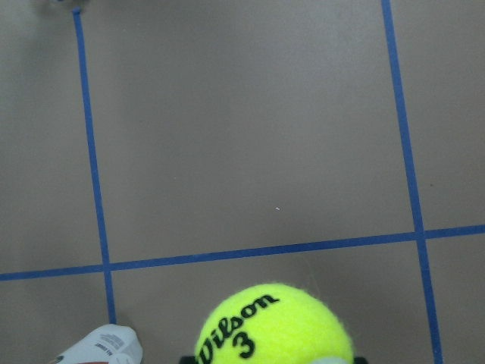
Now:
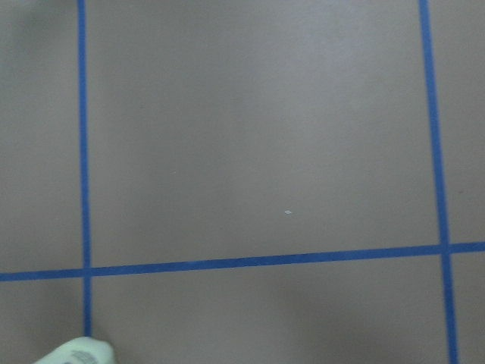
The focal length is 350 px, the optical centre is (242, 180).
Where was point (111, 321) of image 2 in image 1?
[130, 308]
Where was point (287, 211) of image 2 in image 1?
[277, 208]
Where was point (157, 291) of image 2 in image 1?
[168, 281]
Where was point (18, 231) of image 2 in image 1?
[45, 234]
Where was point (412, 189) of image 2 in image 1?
[387, 184]
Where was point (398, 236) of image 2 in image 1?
[376, 226]
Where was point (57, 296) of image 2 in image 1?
[82, 289]
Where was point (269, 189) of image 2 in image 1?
[261, 189]
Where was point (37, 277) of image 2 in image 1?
[65, 274]
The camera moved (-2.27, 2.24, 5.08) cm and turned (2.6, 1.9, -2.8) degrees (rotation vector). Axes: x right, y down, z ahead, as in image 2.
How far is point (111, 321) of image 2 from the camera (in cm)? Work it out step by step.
Same point in image 1: (130, 308)
Lens distortion: small
Corrected for the turn = (130, 308) rotated by (-2.6, -1.9, 2.8) degrees = (108, 322)
Shift in x = 108 − 111 = -3 px, too small to triangulate
Depth by eye ≈ 40.9 cm
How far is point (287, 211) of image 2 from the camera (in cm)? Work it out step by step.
Same point in image 1: (277, 208)
Lens distortion: small
Corrected for the turn = (277, 208) rotated by (-2.6, -1.9, 2.8) degrees = (264, 225)
Shift in x = 264 − 287 = -23 px
Pixels from centre = 264 − 242 = 22 px
Depth = (focal length × move right − pixels from centre × move ahead) ÷ shift = (350 × (-2.27) − 22 × 5.08) ÷ (-23) = (-794.5 − 111.76) ÷ (-23) = -906.26 ÷ (-23) = 39.4 cm
